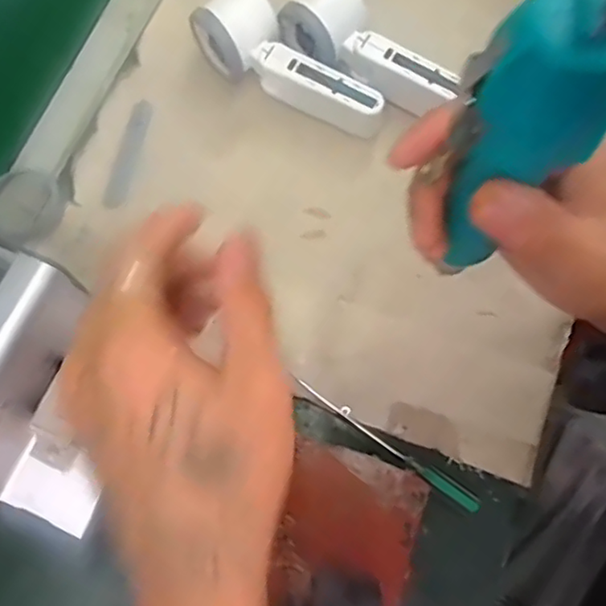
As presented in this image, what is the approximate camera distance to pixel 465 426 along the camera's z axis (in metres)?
0.425

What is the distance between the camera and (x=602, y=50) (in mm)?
172

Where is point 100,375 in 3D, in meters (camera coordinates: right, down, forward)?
(-0.068, 0.024, 0.208)

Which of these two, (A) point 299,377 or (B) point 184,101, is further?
(B) point 184,101

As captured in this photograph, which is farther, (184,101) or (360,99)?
(184,101)

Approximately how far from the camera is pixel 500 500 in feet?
1.344

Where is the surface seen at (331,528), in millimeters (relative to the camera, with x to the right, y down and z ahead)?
(17, 135, 372)

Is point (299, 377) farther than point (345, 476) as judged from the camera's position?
Yes

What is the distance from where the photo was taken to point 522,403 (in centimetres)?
42.7

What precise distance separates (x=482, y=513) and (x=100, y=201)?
1.187ft

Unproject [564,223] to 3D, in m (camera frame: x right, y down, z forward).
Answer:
(0.103, -0.031, 0.244)

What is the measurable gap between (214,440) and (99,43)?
43.1 centimetres

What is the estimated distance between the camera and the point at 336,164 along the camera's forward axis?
0.492m

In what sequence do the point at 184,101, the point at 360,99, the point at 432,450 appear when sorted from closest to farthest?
the point at 432,450 → the point at 360,99 → the point at 184,101

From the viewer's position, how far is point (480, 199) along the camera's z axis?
0.760 ft

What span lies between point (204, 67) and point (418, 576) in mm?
424

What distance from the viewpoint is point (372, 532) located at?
369 millimetres

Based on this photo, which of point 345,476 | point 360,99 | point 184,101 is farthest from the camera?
point 184,101

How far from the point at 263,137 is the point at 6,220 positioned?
20.8 cm

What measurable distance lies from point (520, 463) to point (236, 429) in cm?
26.2

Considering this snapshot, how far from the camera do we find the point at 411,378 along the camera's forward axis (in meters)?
0.438

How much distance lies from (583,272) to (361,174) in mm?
257

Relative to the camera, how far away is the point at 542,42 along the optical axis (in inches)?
6.98
